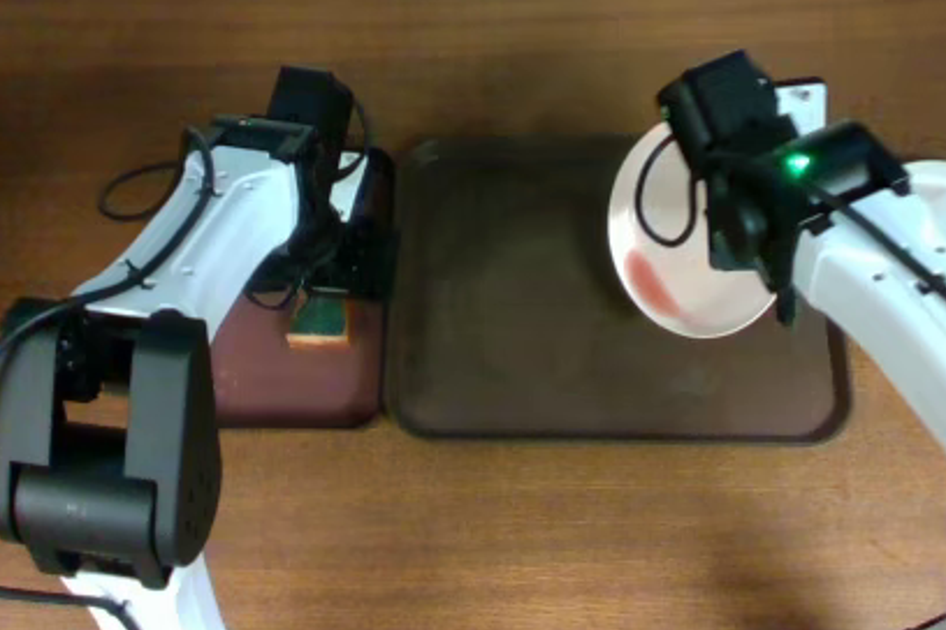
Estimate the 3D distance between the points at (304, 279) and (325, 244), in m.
0.051
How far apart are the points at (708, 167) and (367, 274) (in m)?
0.310
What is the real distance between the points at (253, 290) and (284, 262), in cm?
7.6
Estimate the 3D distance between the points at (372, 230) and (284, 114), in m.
0.137
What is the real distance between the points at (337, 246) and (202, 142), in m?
0.178
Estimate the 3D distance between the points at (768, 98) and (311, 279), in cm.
38.5
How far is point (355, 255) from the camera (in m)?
0.835
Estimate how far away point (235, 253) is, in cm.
58.0
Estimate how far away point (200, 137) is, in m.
0.654
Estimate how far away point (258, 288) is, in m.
0.865
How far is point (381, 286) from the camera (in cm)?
84.7
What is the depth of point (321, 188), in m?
0.696
